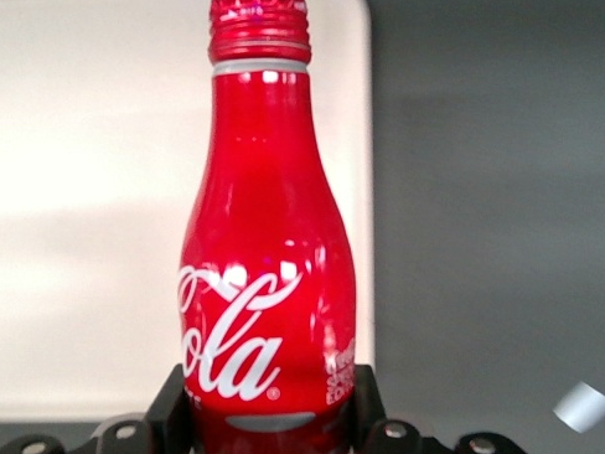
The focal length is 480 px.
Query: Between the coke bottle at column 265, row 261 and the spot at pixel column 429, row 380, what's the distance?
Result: Straight line: 235 millimeters.
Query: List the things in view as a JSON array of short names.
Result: ["red cola bottle", "black gripper fingers", "pale beige tray", "grey surface", "small white object"]
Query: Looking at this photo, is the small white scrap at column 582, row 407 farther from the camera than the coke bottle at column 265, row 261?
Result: yep
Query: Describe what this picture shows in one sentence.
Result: A shiny red cola bottle stands between black gripper fingers, with a pale tray-like surface and a grey surface behind it.
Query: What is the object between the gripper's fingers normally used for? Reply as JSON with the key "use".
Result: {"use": "holding a drink"}
